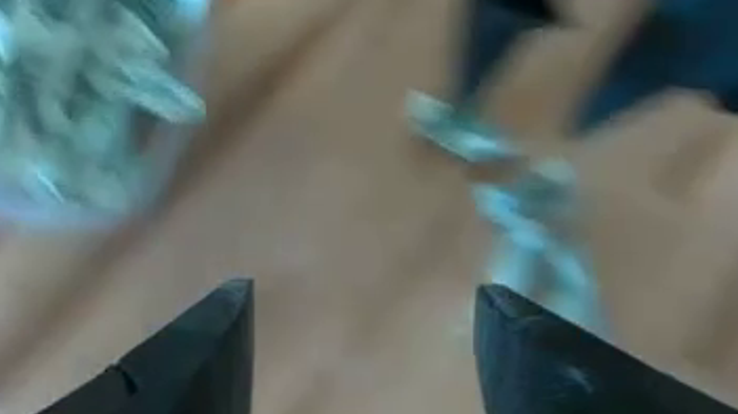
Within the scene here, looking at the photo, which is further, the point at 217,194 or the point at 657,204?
the point at 657,204

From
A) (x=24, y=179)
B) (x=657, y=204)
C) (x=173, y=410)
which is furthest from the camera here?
(x=657, y=204)

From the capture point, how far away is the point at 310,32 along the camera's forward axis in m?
0.304

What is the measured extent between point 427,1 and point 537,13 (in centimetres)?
11.5

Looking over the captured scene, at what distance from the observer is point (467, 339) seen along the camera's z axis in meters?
0.303

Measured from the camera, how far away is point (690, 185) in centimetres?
34.0

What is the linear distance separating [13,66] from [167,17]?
0.056 meters

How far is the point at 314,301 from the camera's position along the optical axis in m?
0.289

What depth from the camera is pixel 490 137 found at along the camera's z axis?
0.317 meters

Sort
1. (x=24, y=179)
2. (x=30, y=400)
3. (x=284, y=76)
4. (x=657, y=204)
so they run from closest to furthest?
1. (x=24, y=179)
2. (x=30, y=400)
3. (x=284, y=76)
4. (x=657, y=204)

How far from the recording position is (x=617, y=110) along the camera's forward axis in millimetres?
287

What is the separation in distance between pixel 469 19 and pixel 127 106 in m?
0.131

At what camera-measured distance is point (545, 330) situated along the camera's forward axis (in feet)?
0.300

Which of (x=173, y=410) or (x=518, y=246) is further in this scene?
(x=518, y=246)

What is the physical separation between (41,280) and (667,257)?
28.0 centimetres

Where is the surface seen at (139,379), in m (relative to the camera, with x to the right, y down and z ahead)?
(-0.024, 0.018, 0.071)

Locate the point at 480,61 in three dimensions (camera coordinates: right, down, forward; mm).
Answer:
(40, -53, 251)

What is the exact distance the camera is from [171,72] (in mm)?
248

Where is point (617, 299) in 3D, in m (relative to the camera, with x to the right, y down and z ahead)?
(0.113, 0.042, 0.323)

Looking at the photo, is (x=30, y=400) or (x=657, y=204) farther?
(x=657, y=204)

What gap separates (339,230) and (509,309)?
0.198 meters

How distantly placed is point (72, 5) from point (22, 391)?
150 mm

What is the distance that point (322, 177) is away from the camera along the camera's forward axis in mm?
297
